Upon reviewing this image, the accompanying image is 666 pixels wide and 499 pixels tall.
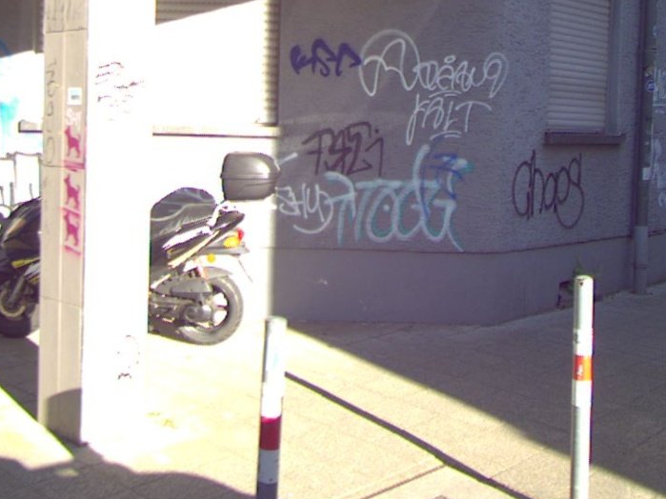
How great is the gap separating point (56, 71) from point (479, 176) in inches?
136

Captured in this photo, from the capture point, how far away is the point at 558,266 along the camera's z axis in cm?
763

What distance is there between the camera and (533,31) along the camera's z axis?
7.01 metres

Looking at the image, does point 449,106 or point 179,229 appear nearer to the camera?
point 179,229

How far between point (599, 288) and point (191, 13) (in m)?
4.03

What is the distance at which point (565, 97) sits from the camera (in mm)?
7632

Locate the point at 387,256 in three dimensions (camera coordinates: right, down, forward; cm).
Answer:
(39, 5, 694)

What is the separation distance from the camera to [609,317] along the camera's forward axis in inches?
288

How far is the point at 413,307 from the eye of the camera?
6974 millimetres

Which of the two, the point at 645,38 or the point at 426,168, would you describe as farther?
the point at 645,38

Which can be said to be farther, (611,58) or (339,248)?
(611,58)

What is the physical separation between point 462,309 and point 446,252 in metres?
0.41

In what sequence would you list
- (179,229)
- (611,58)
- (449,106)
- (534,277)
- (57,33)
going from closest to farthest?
1. (57,33)
2. (179,229)
3. (449,106)
4. (534,277)
5. (611,58)

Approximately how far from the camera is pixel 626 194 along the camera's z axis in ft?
27.5

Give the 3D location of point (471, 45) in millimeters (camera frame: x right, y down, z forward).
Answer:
(995, -1415, 6752)

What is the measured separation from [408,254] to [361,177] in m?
0.64

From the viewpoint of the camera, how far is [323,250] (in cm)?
690

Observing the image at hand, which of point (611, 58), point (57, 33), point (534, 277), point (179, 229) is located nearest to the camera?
point (57, 33)

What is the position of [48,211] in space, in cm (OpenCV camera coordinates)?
(-136, -17, 445)

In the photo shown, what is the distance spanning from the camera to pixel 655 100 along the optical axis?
27.7 feet

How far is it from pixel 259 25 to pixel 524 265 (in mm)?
2632

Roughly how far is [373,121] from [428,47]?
65 cm

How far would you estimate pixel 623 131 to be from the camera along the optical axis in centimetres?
807
